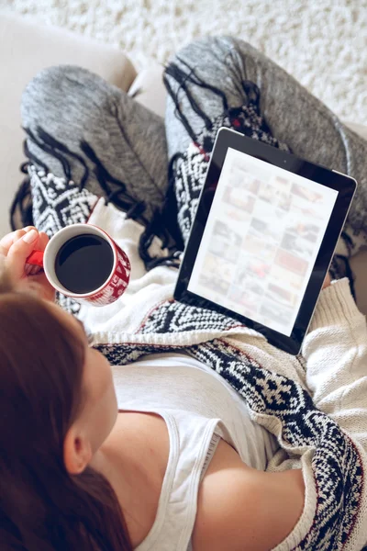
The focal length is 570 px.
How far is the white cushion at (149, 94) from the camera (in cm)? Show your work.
Endpoints: (159, 64), (159, 116)
Actual size ≈ 9.2 cm
Size in the image = 116 - 64 = 52 px
Depth = focal length · actual size / size in the image = 570 · 9.2 / 52 = 100.8 cm
